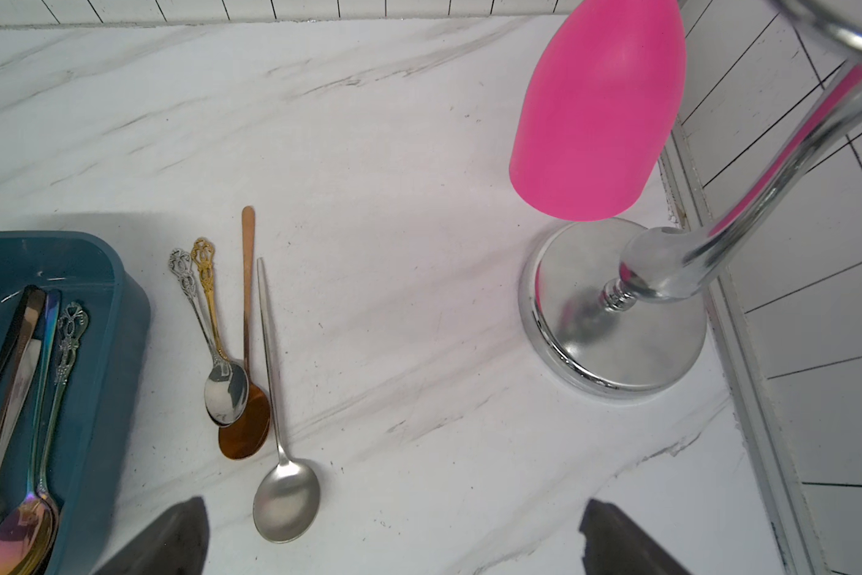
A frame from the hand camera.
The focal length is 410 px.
- the matte silver spoon at [284, 498] lateral side: Left.
